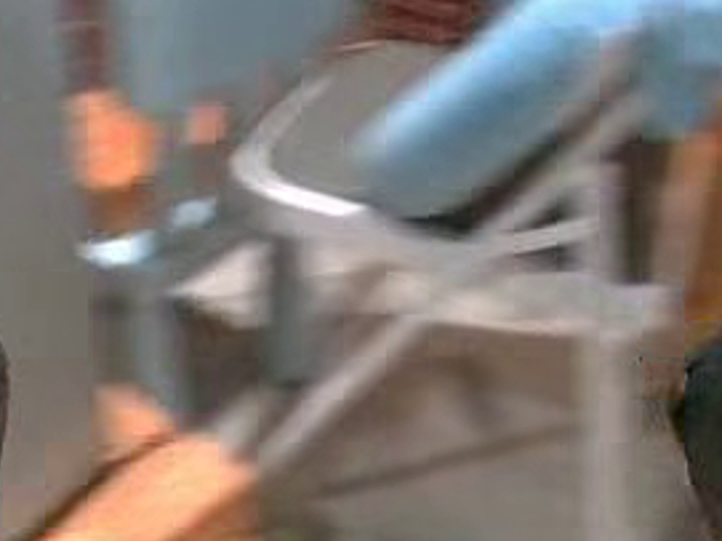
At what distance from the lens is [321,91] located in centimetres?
106.7

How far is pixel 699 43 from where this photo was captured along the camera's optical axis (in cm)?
70.1

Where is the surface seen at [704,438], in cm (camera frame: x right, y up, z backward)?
(3.1, -1.5, -10.2)

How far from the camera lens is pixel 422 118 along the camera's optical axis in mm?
785

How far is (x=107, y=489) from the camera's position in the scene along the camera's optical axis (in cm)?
89.4

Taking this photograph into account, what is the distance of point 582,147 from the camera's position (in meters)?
0.782

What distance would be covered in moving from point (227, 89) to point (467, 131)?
313 millimetres

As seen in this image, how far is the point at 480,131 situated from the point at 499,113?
20 mm

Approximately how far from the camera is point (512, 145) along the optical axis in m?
0.759

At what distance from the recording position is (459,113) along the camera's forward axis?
0.759 meters

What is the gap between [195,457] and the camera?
935mm

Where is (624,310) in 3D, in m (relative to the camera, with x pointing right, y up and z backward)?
(0.203, -0.032, -0.868)

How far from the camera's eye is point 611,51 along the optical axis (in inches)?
28.33

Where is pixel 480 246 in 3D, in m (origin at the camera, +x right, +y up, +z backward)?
(0.091, 0.018, -0.857)
